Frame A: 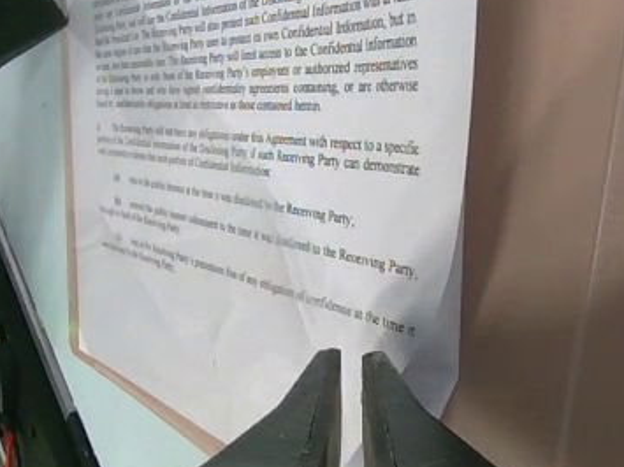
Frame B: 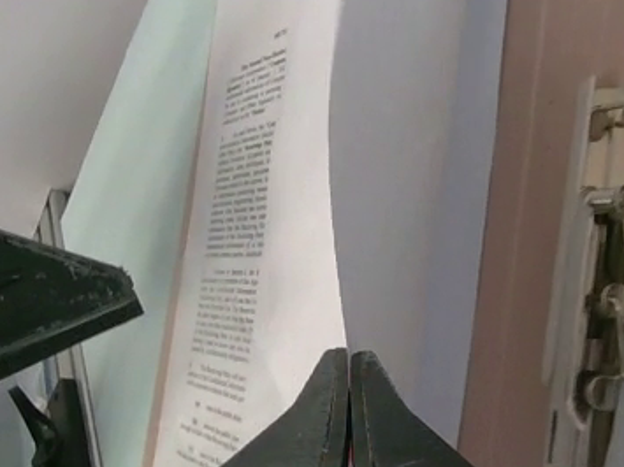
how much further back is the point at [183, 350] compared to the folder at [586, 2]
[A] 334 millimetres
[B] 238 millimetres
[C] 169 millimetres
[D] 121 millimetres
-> C
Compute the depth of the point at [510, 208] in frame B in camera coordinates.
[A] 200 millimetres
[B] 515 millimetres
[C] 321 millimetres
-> A
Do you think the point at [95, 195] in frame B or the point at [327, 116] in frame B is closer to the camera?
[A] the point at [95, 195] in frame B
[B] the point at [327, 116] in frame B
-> B
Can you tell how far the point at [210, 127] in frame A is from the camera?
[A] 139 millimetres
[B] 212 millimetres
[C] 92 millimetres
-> B
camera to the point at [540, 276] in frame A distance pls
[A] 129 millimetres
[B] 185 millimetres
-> A
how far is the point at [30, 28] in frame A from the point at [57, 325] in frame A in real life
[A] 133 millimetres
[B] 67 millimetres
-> A
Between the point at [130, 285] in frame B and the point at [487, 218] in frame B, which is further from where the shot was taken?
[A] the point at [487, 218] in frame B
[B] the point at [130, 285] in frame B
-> B
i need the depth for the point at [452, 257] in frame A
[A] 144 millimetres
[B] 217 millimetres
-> A
